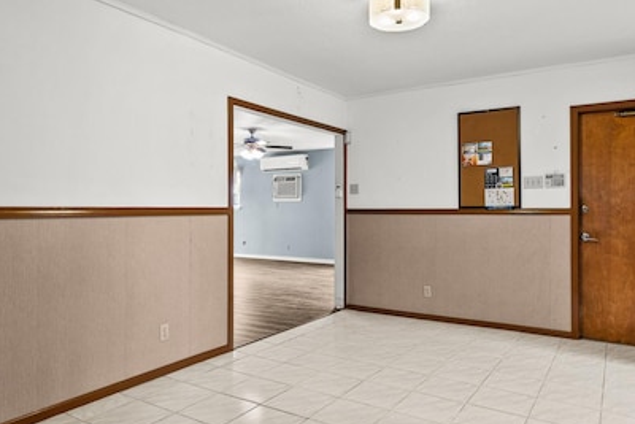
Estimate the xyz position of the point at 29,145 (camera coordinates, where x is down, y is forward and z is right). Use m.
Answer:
(-0.37, 2.63, -1.60)

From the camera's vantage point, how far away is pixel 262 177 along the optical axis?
11.1 metres

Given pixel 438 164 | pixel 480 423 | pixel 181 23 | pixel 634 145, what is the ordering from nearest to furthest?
1. pixel 480 423
2. pixel 181 23
3. pixel 634 145
4. pixel 438 164

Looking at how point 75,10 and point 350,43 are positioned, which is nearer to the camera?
point 75,10

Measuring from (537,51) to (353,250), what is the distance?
9.24 ft

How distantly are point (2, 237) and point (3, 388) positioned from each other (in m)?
0.79

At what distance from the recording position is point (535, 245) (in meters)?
4.46

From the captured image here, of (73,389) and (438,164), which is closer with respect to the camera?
(73,389)

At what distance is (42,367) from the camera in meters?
2.67

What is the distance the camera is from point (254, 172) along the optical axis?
37.0 ft

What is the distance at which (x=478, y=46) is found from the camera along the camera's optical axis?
3877 mm

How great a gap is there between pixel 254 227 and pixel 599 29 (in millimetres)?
8731

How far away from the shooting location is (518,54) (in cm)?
407

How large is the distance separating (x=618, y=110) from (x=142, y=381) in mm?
4470

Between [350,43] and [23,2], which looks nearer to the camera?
[23,2]

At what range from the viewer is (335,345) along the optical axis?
13.6 ft

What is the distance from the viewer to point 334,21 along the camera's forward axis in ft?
11.1

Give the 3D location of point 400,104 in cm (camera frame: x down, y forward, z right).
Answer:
(-121, 527, 94)

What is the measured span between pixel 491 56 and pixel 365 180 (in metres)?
1.96

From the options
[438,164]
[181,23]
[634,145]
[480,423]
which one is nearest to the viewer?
[480,423]

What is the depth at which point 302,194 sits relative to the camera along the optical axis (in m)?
10.5

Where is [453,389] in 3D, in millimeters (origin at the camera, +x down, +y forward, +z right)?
(1165, 3080, 891)

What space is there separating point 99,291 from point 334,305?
10.9ft
